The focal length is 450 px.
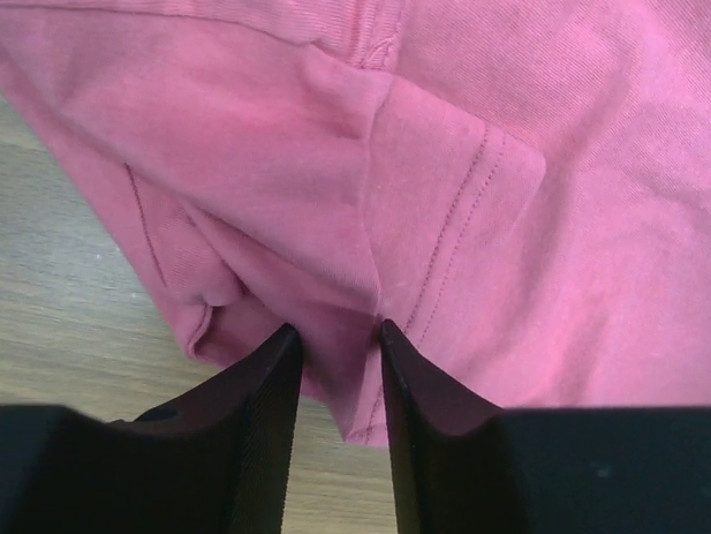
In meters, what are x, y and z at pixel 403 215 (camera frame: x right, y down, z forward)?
(0.016, -0.017, 0.148)

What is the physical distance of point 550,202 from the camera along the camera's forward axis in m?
0.157

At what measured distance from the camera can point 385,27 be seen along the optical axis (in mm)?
129

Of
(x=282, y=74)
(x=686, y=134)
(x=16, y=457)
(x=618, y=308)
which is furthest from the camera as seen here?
(x=618, y=308)

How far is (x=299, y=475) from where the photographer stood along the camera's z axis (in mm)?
170

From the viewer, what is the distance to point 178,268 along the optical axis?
134 millimetres

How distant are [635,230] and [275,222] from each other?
13.5 centimetres

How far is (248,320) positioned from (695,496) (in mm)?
130

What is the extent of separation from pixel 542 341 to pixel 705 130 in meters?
0.094

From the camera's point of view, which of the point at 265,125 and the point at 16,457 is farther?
the point at 265,125

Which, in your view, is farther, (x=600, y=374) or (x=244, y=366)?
(x=600, y=374)

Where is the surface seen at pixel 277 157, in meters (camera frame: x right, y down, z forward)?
(-0.022, -0.031, 0.130)

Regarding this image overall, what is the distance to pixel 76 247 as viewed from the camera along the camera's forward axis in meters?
0.133

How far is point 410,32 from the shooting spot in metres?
0.132

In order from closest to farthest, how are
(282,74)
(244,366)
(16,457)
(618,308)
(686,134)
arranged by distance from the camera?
1. (16,457)
2. (244,366)
3. (282,74)
4. (686,134)
5. (618,308)

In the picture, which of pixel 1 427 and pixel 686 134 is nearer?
pixel 1 427

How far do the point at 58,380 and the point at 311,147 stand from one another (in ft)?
0.357

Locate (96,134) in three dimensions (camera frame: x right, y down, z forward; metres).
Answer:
(-0.070, -0.036, 0.121)

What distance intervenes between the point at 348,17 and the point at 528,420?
0.408ft

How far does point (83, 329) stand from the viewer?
0.140m

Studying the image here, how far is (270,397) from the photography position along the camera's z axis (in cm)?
9.6

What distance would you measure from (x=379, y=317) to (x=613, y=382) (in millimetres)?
111

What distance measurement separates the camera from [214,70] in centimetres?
12.7
